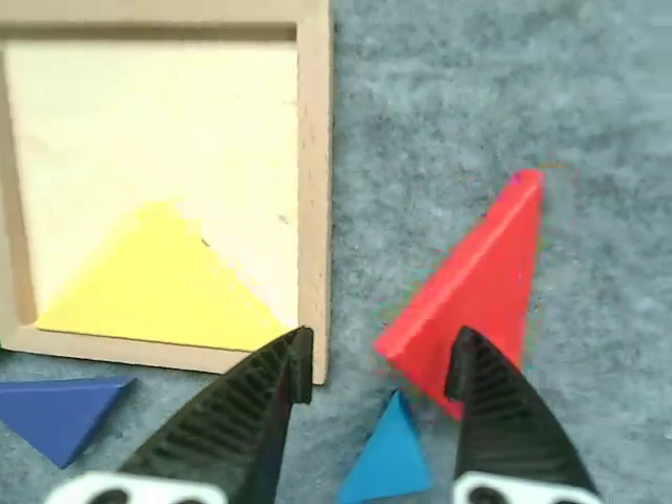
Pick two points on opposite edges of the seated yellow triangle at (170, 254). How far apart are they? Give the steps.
Actual span ≈ 4.7 cm
Edge pixels: (161, 341), (176, 202)
Apparent span = √((176 - 161)² + (341 - 202)²) = 140 px
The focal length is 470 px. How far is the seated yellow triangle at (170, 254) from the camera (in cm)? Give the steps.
Distance from the camera = focal length × actual span / apparent span = 470 × 4.7 / 140 = 15.8 cm
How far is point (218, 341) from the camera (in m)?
0.159
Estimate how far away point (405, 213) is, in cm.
15.0
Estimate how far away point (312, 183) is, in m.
0.143
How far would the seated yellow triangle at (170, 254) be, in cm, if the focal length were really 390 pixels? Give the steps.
Distance from the camera = focal length × actual span / apparent span = 390 × 4.7 / 140 = 13.1 cm
